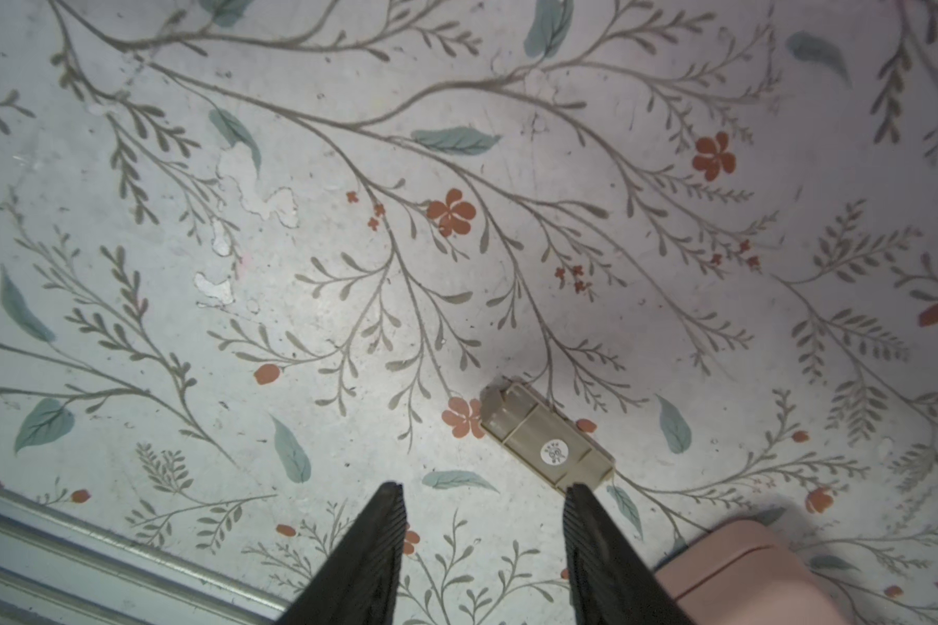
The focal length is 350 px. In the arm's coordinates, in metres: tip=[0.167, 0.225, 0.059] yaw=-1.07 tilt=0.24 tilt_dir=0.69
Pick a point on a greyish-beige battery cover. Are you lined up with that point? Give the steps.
Greyish-beige battery cover: pixel (541, 437)
Where the gripper would land: (485, 419)
Offset right in the picture ≈ 0.022 m
Offset up in the picture ≈ -0.008 m
Picture right, in the arm's axes = (cos(yaw), sin(yaw)) = (cos(-1.07), sin(-1.07)) = (0.480, -0.877)
Picture up, in the arm's axes = (-sin(yaw), cos(yaw)) = (0.877, 0.480)
Move = offset right * picture right + offset up * picture up = 0.022 * (0.480, -0.877) + (-0.008) * (0.877, 0.480) = (0.004, -0.023) m
Goal = tip + move = (0.167, 0.225) + (0.004, -0.023) = (0.171, 0.202) m
Distance to move = sqrt(0.004^2 + (-0.023)^2) = 0.023 m
Lined up (within 0.02 m)? 0.023 >= 0.02, so no
